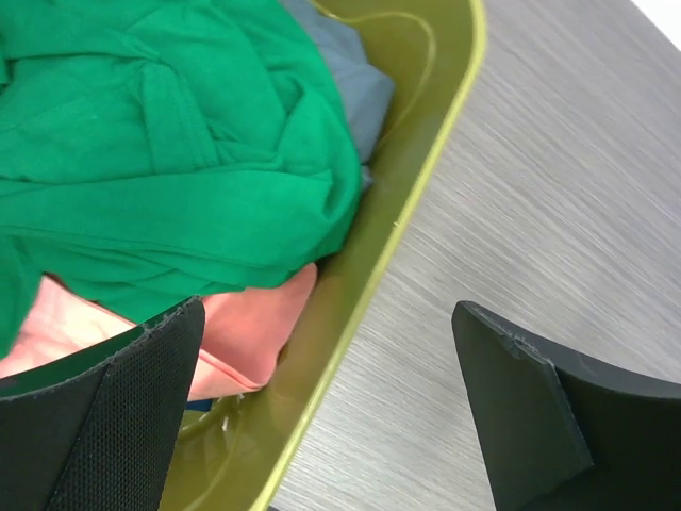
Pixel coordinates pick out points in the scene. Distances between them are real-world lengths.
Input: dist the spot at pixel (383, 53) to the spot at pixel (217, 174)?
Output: 16.9 centimeters
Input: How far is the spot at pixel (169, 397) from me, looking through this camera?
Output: 11.7 centimeters
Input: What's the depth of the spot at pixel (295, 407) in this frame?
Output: 20.4 centimeters
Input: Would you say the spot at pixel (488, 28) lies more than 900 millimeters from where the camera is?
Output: No
